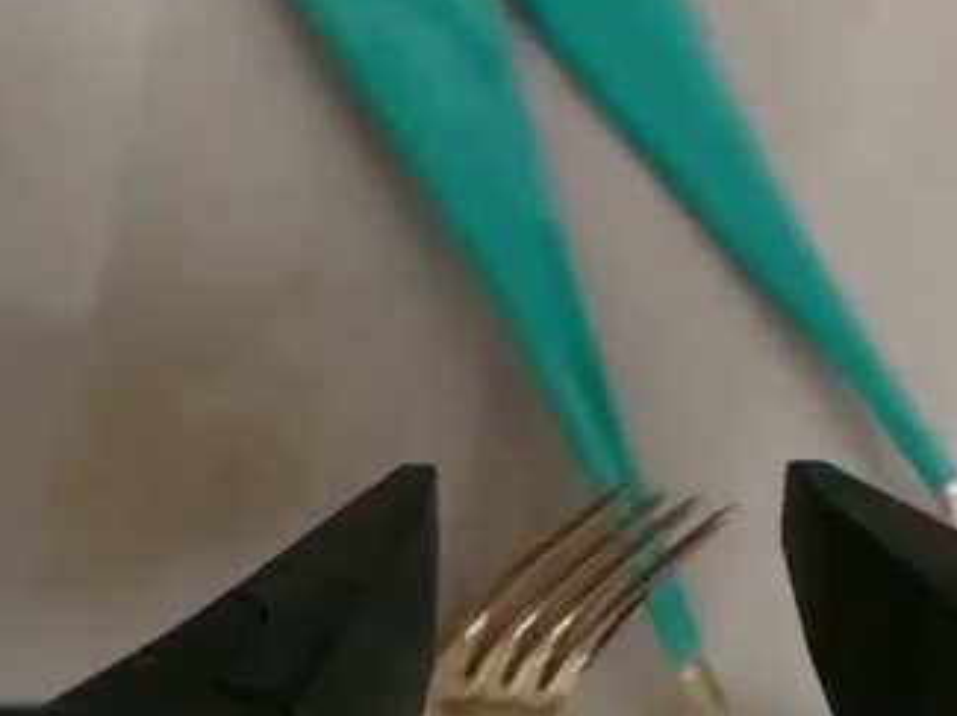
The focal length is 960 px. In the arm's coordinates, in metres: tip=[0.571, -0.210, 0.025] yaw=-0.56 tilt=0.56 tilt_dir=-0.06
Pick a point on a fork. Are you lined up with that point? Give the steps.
Fork: pixel (566, 596)
Spot straight below the gripper: (519, 461)
Gap right in the image: about 0.006 m
Gap up in the image: about -0.019 m
Image right, in the arm's axes = (cos(yaw), sin(yaw)) = (cos(-0.56), sin(-0.56)) = (0.847, -0.531)
Image up, in the arm's axes = (-sin(yaw), cos(yaw)) = (0.531, 0.847)
Move = gap right * image right + gap up * image up = 0.006 * (0.847, -0.531) + (-0.019) * (0.531, 0.847) = (-0.005, -0.019) m
Target = tip + move = (0.571, -0.210) + (-0.005, -0.019) = (0.566, -0.229) m
Distance to move = sqrt((-0.005)^2 + (-0.019)^2) = 0.01965 m
Lined up (within 0.02 m)? 0.01965 < 0.02, so yes
